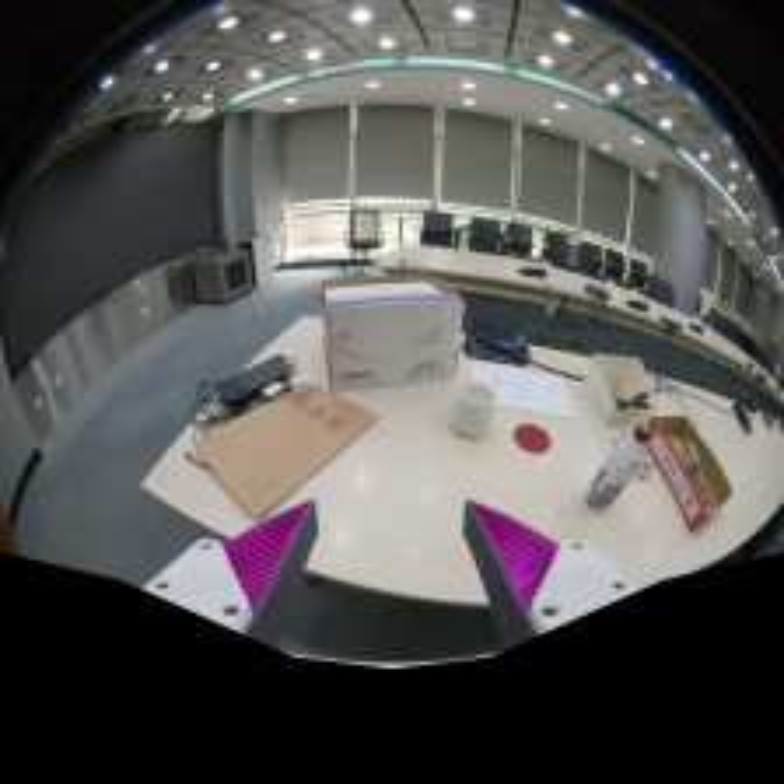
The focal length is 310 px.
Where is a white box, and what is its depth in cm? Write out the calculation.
Location: (390, 334)
Edges: (323, 334), (460, 334)
Size in the image = 460 − 323 = 137 px
Actual size ≈ 31.6 cm
Distance = focal length × actual size ÷ size in the image = 310 × 31.6 ÷ 137 = 71.5 cm
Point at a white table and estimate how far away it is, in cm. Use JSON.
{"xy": [404, 509], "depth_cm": 47.9}
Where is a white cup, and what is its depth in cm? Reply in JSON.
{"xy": [474, 411], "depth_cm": 57.8}
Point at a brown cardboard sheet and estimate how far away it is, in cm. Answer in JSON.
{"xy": [285, 446], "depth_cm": 57.6}
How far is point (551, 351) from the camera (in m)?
0.965
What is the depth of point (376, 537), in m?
0.434
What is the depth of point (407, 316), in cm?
65.2
